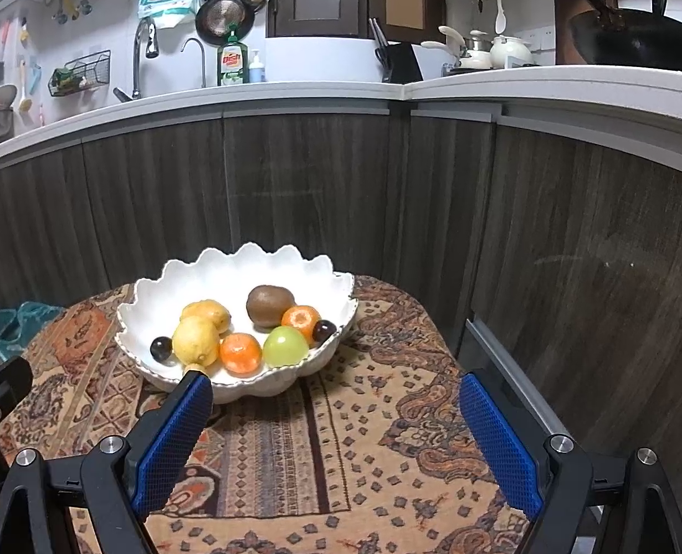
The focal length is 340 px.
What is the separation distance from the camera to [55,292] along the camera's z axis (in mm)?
810

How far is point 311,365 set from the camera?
0.31 m

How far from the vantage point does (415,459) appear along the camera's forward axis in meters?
0.26

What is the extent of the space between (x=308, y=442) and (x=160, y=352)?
0.619 feet

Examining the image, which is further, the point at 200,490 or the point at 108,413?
the point at 108,413

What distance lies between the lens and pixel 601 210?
26.4 centimetres

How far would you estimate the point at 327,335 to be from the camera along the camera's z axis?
1.196ft

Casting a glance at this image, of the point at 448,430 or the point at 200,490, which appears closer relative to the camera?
the point at 200,490

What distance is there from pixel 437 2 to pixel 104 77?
1471 millimetres

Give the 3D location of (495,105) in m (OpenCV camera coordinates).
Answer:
(0.231, -0.256, 0.428)

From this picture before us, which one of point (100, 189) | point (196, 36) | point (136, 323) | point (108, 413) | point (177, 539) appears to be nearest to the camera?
point (177, 539)

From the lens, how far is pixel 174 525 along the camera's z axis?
0.19m

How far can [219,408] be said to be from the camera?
0.31m

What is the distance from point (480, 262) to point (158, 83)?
1294 millimetres

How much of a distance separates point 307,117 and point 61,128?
655 mm

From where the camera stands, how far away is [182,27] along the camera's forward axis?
3.143 feet

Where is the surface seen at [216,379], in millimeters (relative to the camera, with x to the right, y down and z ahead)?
(-131, 109, 335)

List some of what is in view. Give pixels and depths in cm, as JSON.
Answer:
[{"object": "white scalloped bowl", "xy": [242, 261], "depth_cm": 49.3}]
